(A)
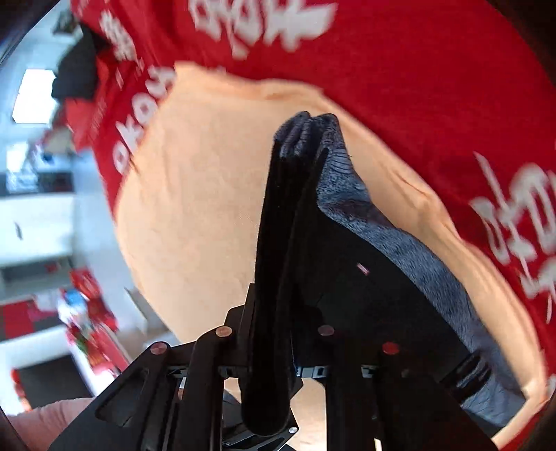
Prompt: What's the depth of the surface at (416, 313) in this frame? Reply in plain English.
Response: That's 181 mm.

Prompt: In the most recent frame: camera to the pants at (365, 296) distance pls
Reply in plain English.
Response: Roughly 207 mm.

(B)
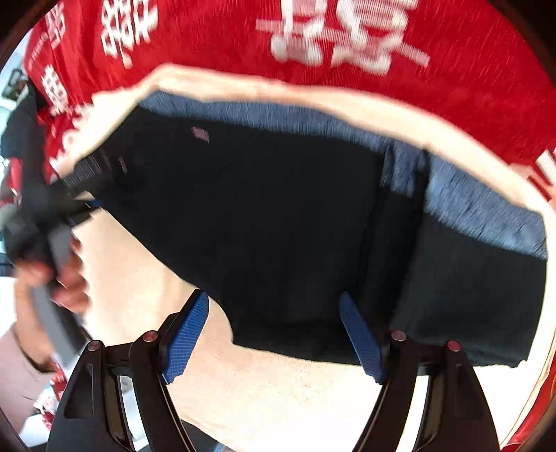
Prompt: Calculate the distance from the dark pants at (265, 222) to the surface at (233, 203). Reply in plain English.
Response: I'd say 38 mm.

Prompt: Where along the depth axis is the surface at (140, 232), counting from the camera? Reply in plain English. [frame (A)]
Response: Estimated at 454 mm.

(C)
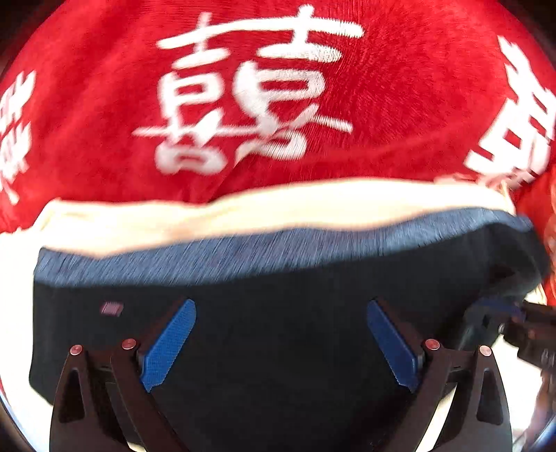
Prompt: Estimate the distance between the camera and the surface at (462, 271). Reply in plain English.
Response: Looks like 157 mm.

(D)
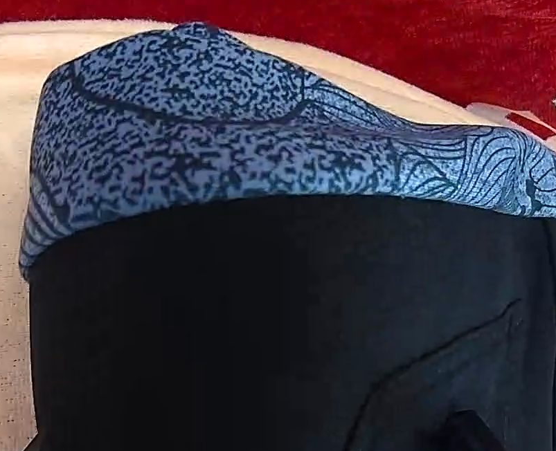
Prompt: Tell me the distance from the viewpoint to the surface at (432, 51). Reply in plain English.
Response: Its depth is about 176 mm.

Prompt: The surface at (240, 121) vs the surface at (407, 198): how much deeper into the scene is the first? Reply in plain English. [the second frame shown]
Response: 62 mm.

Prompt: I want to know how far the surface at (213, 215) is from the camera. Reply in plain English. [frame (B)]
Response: Approximately 204 mm.

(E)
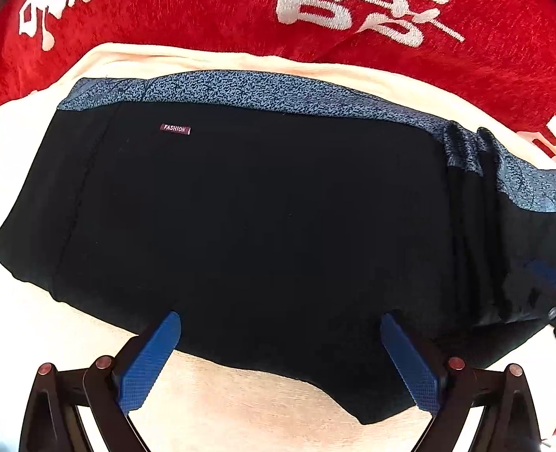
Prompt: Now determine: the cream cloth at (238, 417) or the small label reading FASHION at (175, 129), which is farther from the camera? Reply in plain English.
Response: The more distant is the small label reading FASHION.

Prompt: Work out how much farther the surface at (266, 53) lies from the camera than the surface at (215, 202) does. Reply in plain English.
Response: My estimate is 55 mm.

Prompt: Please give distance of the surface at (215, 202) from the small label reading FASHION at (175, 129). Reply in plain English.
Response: About 79 mm apart.

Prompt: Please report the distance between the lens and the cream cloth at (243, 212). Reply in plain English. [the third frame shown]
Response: About 186 mm.

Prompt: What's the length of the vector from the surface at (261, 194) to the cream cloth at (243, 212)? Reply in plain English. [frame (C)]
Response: My estimate is 22 mm.

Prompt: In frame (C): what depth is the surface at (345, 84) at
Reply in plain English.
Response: That's 117 mm.

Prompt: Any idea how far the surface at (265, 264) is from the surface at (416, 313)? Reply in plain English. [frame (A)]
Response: The distance is about 186 mm.

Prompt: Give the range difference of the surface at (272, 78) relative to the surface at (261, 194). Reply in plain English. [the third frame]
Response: Something like -75 mm.

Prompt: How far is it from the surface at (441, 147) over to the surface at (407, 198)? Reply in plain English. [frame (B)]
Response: Close to 89 mm.

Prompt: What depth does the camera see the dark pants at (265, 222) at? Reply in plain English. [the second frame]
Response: Its depth is about 187 mm.

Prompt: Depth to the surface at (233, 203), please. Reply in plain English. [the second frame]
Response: The surface at (233, 203) sits about 200 mm away.

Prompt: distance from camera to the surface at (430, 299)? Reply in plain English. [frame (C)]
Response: Approximately 147 mm.

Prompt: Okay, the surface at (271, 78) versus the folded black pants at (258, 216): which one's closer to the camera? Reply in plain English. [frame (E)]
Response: The folded black pants at (258, 216), I think.

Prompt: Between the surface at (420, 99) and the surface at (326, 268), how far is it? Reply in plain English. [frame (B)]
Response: About 222 mm.

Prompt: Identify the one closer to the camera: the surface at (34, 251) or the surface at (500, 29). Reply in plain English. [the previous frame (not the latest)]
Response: It looks like the surface at (34, 251) is nearer.

